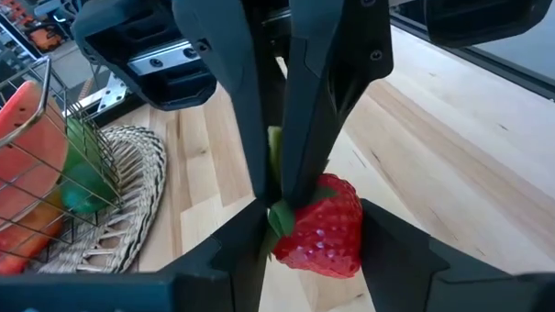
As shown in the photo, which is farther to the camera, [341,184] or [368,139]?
[368,139]

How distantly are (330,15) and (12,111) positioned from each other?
306 mm

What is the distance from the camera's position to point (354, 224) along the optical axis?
0.089m

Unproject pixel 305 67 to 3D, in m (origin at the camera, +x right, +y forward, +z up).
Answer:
(0.008, 0.088, 0.026)

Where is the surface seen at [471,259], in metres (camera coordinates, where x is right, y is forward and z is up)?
(0.042, 0.062, -0.022)

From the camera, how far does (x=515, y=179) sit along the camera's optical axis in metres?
0.191

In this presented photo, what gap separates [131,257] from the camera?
0.862 ft

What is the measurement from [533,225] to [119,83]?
1.999ft

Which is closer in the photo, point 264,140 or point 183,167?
point 264,140

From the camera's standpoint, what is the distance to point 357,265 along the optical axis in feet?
0.300

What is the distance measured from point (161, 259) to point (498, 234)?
252mm

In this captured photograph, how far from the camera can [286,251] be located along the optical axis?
0.290ft

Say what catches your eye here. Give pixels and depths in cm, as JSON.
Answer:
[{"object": "green leaf cap", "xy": [274, 150], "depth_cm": 9.2}, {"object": "strawberry", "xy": [320, 232], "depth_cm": 8.5}]

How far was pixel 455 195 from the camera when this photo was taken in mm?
200

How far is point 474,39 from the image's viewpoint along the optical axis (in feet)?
0.390

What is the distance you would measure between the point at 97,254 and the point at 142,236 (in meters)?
0.053

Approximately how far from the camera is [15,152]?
0.251 metres

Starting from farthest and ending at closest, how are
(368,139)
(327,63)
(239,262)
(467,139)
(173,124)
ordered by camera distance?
(173,124) > (368,139) > (467,139) > (327,63) > (239,262)
